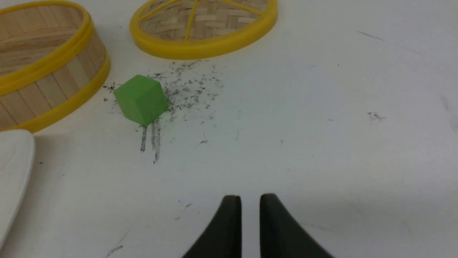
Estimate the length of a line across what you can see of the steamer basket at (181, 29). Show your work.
Actual size ≈ 20.0 cm
Opposite edges: (130, 29), (269, 29)
Apparent size = 269 − 130 = 139 px
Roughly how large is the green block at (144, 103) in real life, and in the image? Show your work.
Actual size ≈ 4.8 cm
Opposite edges: (129, 80), (155, 119)
Apparent size = √((155 − 129)² + (119 − 80)²) = 47 px
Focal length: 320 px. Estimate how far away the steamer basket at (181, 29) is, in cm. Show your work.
Distance from the camera = focal length × actual size / apparent size = 320 × 20.0 / 139 = 46.0 cm
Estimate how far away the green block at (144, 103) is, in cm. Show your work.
Distance from the camera = focal length × actual size / apparent size = 320 × 4.8 / 47 = 32.7 cm
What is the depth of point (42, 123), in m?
0.351
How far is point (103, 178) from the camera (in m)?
0.290
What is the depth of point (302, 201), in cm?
24.8
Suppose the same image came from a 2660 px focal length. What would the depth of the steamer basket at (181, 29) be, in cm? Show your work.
Distance from the camera = focal length × actual size / apparent size = 2660 × 20.0 / 139 = 382.7 cm
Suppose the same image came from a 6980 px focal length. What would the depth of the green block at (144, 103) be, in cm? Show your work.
Distance from the camera = focal length × actual size / apparent size = 6980 × 4.8 / 47 = 712.9 cm
